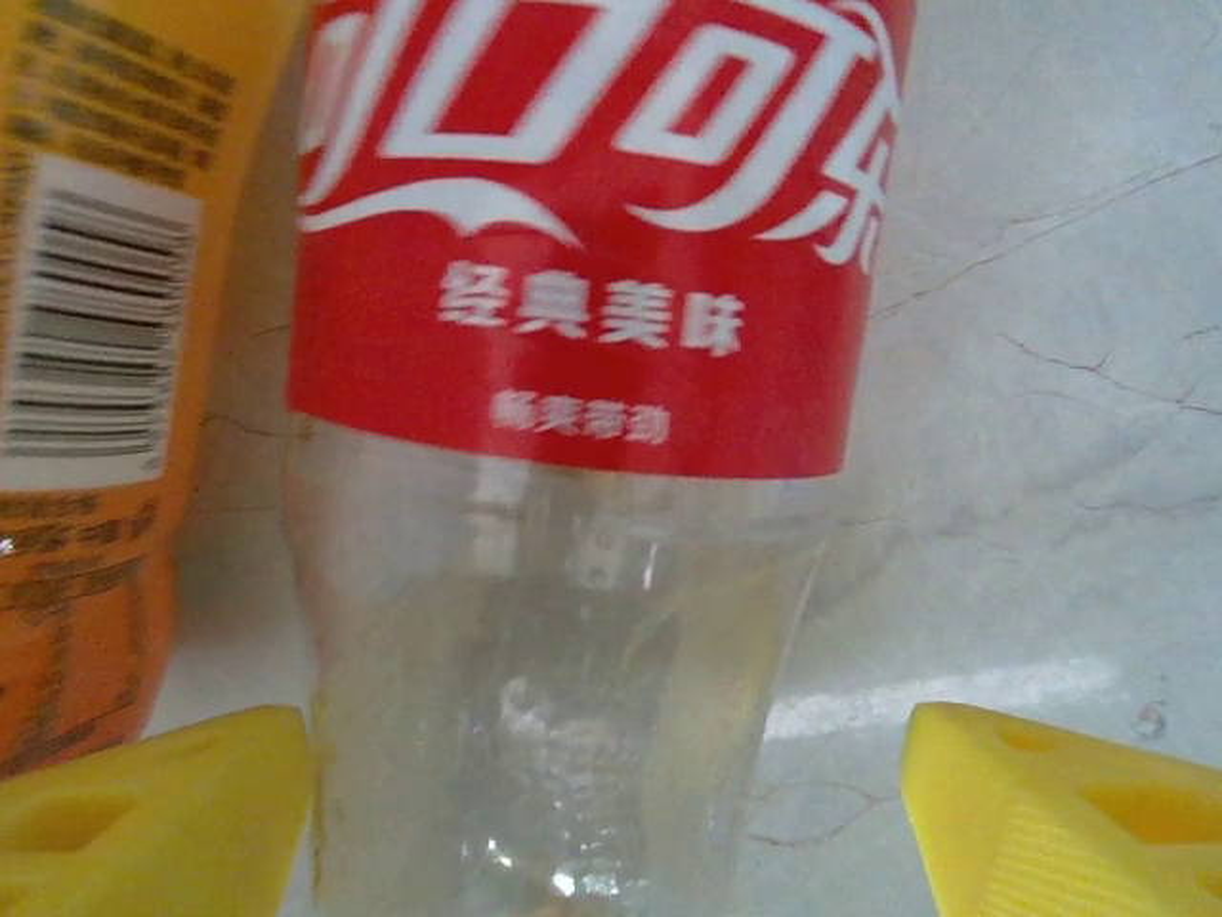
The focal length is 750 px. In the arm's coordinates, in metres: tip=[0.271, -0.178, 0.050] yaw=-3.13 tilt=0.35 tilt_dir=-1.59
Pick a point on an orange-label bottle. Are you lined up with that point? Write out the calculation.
Orange-label bottle: at (96, 381)
Going straight down, the gripper lands at: (603, 653)
Error right in the image: about -0.053 m
Error up in the image: about 0.046 m
Image right, in the arm's axes = (cos(yaw), sin(yaw)) = (cos(-3.13), sin(-3.13)) = (-1.000, -0.012)
Image up, in the arm's axes = (-sin(yaw), cos(yaw)) = (0.012, -1.000)
Move = error right * image right + error up * image up = -0.053 * (-1.000, -0.012) + 0.046 * (0.012, -1.000) = (0.054, -0.045) m
Goal = tip + move = (0.271, -0.178) + (0.054, -0.045) = (0.325, -0.223) m
Length of the move = sqrt(0.054^2 + (-0.045)^2) = 0.070 m
Lined up (within 0.02 m)? 0.070 >= 0.02, so no
